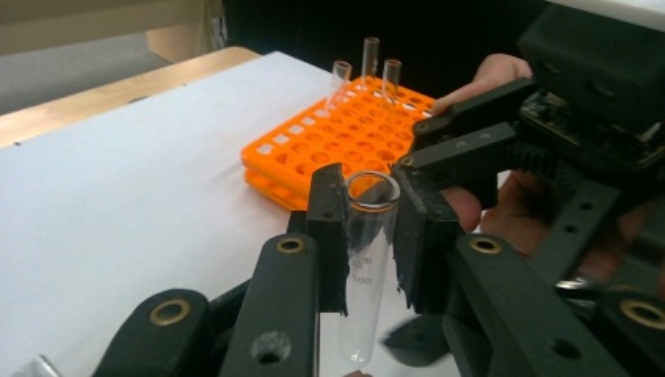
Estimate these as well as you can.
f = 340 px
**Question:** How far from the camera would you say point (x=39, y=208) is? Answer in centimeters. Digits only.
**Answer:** 28.7

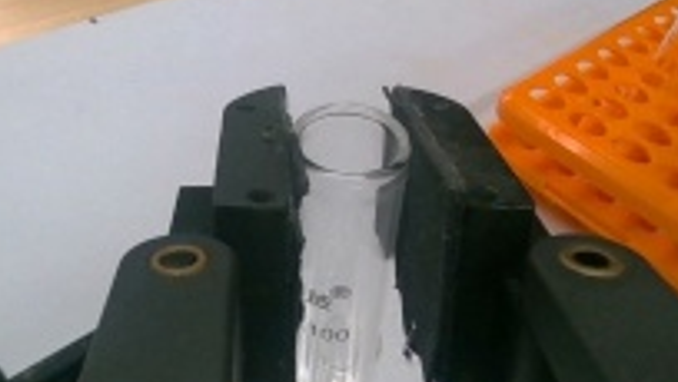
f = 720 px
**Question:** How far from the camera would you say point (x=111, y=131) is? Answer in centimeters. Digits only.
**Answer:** 35.3

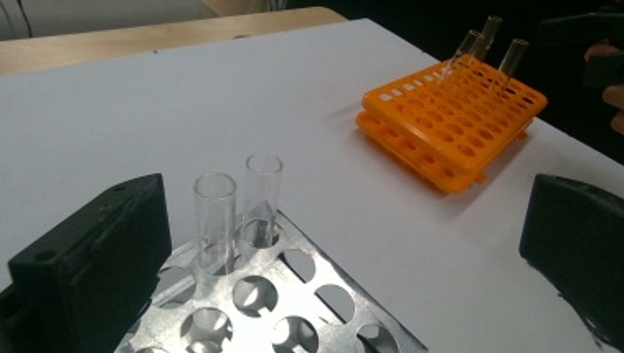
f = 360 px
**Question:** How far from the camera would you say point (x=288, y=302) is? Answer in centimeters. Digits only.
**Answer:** 14.7

